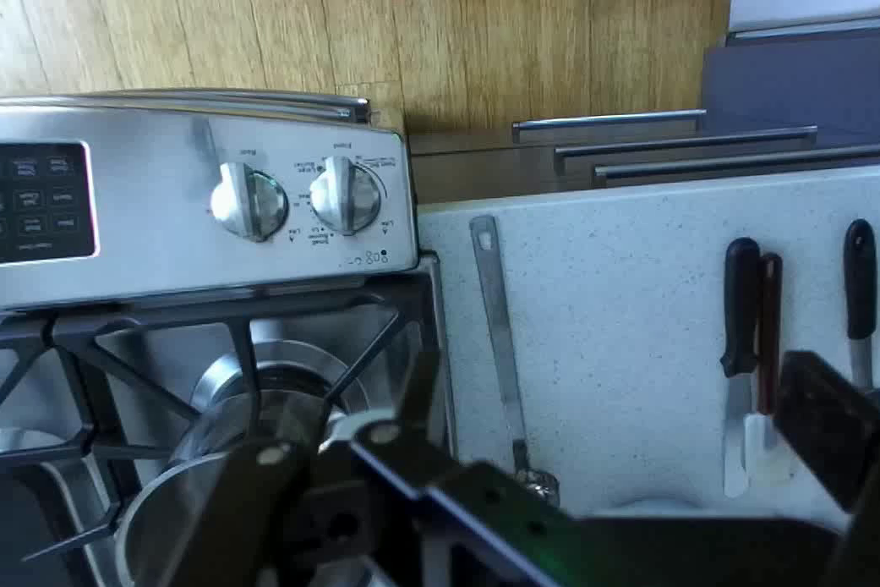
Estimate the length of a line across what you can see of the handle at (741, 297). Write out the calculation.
Actual size: about 13.0 cm
Edge pixels: (738, 373), (744, 237)
Apparent size = sqrt((744 - 738)^2 + (373 - 237)^2) = 136 px
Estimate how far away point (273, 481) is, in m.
0.101
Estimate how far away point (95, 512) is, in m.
0.550
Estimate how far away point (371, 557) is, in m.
0.116
